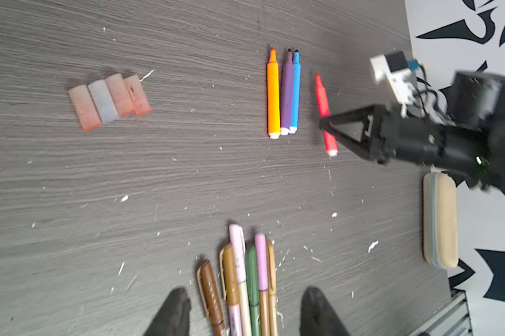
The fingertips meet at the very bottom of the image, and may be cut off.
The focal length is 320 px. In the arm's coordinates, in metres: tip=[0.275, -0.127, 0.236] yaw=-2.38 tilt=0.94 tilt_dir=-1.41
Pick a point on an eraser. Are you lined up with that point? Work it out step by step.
Eraser: pixel (79, 95)
Spot straight below the gripper: (71, 251)
Gap right in the picture ≈ -0.011 m, after correcting for the viewing angle (in raw pixels, the point is right of the landing spot)
Gap up in the picture ≈ 0.124 m
Picture right, in the arm's axes = (cos(yaw), sin(yaw)) = (cos(-2.38), sin(-2.38)) = (-0.724, -0.690)
Picture up, in the arm's axes = (-sin(yaw), cos(yaw)) = (0.690, -0.724)
Move = gap right × picture right + gap up × picture up = -0.011 × (-0.724, -0.690) + 0.124 × (0.690, -0.724) = (0.094, -0.082) m
New position = tip + move = (0.275, -0.127) + (0.094, -0.082) = (0.369, -0.209) m
Distance to move = √(0.094² + (-0.082)²) = 0.125 m
Lined up (within 0.02 m)? 0.125 ≥ 0.02, so no
